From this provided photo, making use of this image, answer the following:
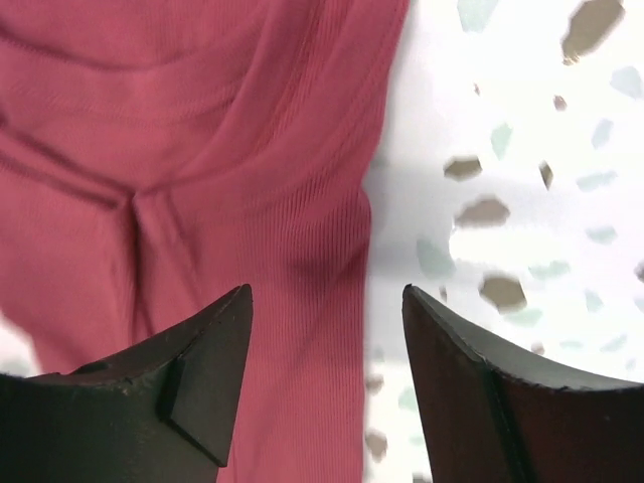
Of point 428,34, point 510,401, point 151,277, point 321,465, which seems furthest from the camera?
point 321,465

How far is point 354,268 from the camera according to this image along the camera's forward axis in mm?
172

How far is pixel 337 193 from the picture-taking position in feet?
0.519

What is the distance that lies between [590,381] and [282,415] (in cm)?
17.4

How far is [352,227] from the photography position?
0.535 feet

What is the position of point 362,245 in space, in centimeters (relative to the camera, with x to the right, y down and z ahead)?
(1.4, -0.1, 16.7)

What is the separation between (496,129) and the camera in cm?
14.7

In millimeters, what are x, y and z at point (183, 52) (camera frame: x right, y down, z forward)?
(-57, -75, 151)

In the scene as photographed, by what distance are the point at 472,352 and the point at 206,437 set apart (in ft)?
0.214

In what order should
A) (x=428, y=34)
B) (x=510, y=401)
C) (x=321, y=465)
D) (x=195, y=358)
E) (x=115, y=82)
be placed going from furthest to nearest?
(x=321, y=465) > (x=115, y=82) > (x=428, y=34) > (x=195, y=358) > (x=510, y=401)

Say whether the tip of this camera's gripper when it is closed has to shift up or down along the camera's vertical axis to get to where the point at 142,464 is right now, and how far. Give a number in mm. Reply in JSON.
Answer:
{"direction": "down", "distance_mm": 19}

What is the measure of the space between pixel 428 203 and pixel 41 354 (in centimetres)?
22.1

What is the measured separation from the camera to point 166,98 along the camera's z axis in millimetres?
159

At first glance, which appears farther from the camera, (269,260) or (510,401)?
(269,260)

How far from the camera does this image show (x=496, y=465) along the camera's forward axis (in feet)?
0.228

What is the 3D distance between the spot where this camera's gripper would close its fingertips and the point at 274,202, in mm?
45

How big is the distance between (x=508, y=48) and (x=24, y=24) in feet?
0.608

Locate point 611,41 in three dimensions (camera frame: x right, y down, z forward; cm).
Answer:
(9.5, -7.0, 13.2)

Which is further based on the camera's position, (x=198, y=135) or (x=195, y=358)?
(x=198, y=135)

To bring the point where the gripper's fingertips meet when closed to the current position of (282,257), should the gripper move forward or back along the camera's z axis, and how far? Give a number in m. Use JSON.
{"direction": "forward", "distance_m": 0.023}

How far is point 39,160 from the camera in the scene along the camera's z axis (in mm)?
175

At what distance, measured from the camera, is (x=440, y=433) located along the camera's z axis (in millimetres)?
100

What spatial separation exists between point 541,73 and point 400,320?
113 millimetres

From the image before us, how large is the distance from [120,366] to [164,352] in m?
0.011

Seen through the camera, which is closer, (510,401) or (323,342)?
(510,401)

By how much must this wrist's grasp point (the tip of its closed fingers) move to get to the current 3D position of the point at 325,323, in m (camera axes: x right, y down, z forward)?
(-0.001, 0.017, 0.035)

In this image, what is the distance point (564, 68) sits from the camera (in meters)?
0.137
